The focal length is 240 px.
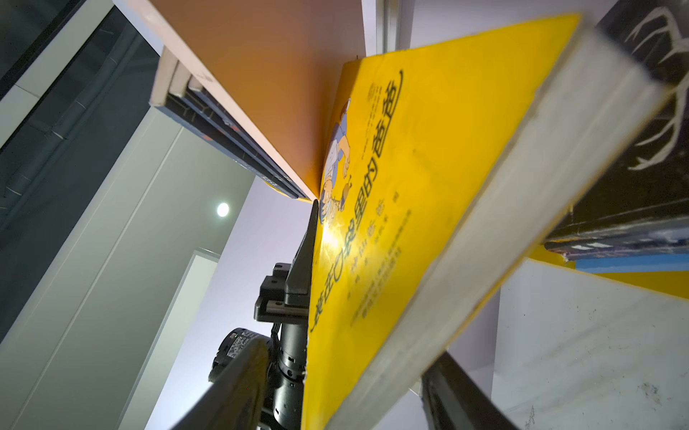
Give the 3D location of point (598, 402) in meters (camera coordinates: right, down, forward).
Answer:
(0.351, 0.249, 0.330)

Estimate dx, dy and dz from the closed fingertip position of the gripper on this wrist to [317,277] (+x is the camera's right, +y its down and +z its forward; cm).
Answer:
(-1.5, -0.7, 6.6)

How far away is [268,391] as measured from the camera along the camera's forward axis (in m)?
0.242

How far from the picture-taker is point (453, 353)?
0.687 metres

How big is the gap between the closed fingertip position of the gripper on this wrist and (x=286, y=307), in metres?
0.131

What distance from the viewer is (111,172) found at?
145.1 centimetres

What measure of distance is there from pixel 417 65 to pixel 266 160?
0.444 ft

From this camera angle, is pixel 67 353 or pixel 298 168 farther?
pixel 67 353

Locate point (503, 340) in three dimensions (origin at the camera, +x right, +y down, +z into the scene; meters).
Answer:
(0.413, 0.315, 0.612)

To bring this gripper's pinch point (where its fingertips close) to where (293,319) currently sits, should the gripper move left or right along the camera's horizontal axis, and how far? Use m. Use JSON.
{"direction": "left", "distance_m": 0.040}

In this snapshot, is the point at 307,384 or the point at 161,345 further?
the point at 161,345

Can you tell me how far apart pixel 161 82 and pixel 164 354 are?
127.7 cm

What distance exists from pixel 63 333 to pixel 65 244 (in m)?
0.465

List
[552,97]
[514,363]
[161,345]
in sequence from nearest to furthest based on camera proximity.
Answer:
[552,97]
[514,363]
[161,345]

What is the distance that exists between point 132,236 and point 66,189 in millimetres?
395

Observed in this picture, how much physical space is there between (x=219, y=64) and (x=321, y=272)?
11.6 cm

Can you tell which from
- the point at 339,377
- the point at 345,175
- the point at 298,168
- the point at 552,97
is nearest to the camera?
the point at 552,97

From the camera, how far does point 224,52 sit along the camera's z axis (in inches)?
4.26

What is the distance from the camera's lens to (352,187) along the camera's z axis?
5.17 inches

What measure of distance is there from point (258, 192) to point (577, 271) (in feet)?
3.071

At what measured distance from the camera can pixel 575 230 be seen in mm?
176

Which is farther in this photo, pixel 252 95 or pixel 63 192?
pixel 63 192

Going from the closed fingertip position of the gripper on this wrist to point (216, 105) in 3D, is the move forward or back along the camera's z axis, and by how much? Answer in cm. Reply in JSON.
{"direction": "forward", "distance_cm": 3.2}

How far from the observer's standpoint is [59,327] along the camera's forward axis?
1.330m

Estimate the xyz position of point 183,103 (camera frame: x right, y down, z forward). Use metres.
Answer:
(-0.082, -0.051, 0.126)

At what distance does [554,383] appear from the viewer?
41.3 cm

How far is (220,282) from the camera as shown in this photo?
0.880m
